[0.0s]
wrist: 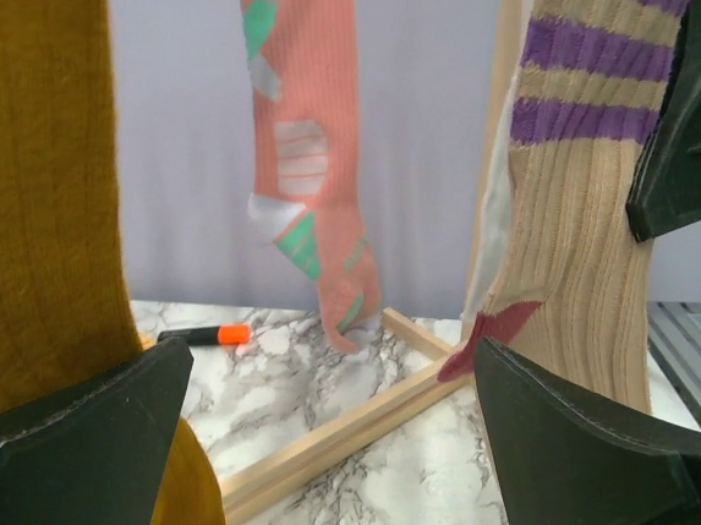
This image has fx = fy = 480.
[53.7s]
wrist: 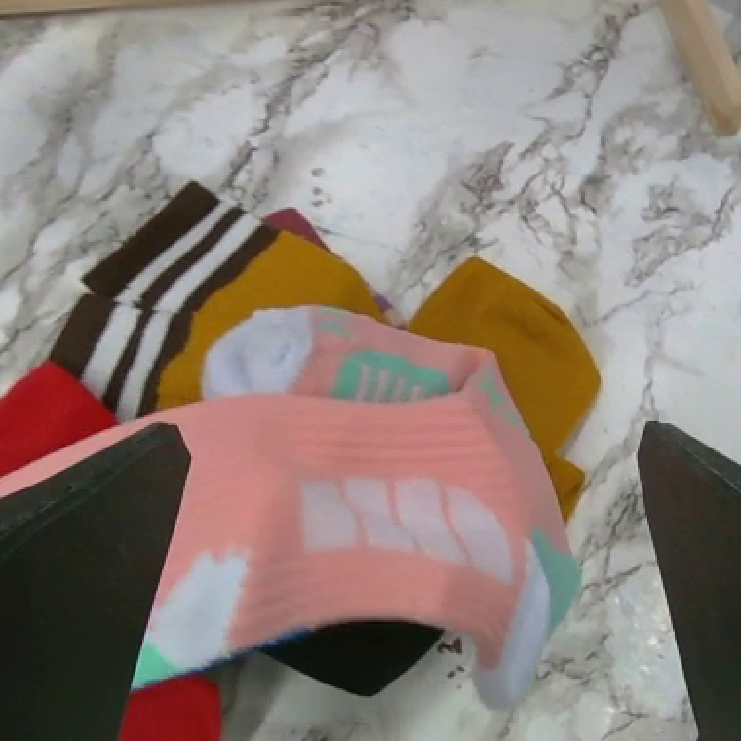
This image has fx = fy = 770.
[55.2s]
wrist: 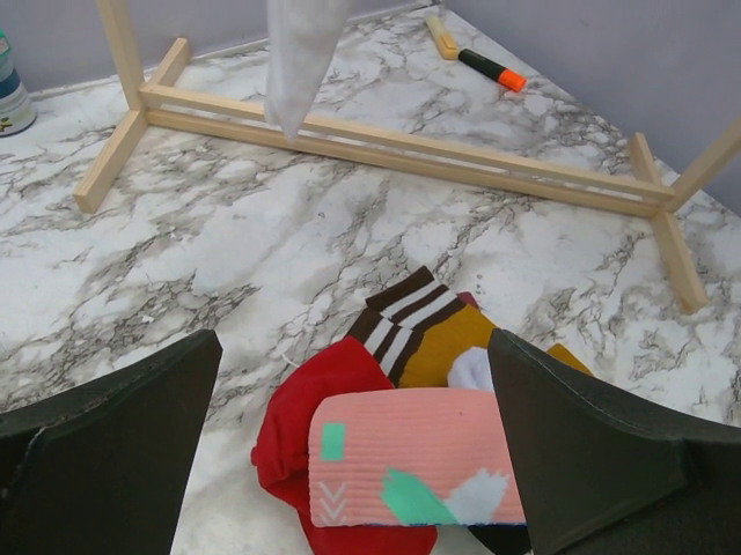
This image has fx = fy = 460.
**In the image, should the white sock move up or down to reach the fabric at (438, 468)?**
Down.

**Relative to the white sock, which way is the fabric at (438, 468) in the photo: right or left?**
Right.

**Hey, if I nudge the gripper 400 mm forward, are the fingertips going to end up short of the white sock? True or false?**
False.

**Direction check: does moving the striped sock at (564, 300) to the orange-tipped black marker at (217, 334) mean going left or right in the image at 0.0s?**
Left.

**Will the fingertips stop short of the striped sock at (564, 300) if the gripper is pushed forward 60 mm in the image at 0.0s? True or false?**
False.

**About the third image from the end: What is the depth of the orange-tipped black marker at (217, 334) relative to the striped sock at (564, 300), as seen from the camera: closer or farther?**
Farther.

